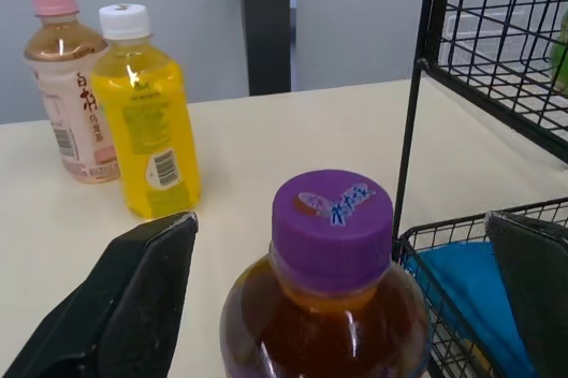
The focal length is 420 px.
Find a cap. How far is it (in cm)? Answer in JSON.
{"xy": [331, 214], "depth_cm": 9.3}
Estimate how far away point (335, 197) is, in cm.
9.7
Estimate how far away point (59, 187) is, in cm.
36.5
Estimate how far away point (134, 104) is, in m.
0.27
